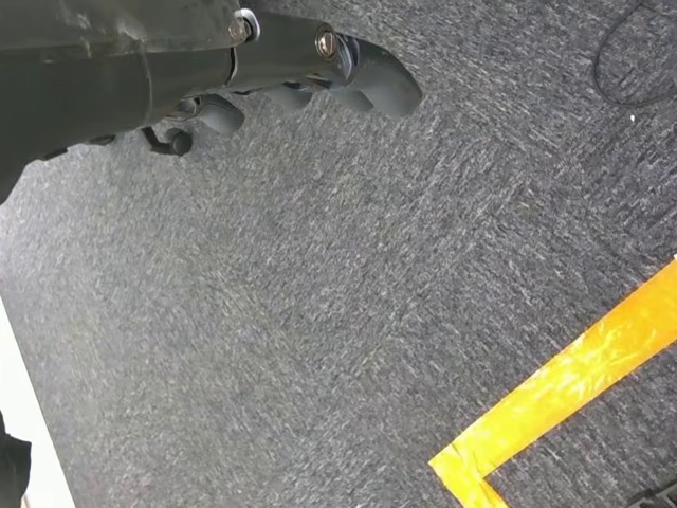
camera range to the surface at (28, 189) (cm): 149.1
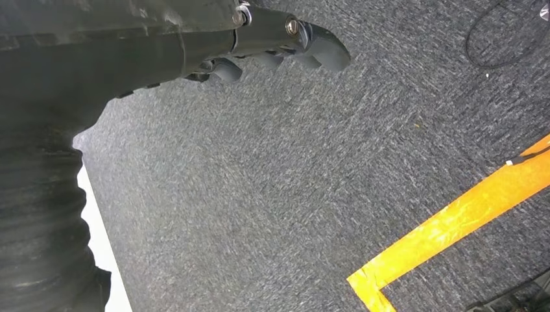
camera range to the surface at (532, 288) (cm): 42.8
